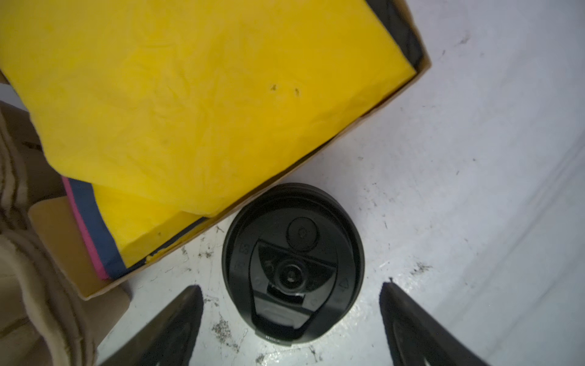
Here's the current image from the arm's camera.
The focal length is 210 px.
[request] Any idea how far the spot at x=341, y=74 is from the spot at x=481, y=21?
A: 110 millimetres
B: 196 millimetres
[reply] A
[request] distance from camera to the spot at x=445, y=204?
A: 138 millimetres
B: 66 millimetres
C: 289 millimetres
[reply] A
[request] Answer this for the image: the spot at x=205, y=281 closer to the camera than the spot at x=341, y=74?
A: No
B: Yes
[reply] A
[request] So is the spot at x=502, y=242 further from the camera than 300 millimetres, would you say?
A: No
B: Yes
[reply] A
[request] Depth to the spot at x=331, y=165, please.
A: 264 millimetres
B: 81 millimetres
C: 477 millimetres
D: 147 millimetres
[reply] D
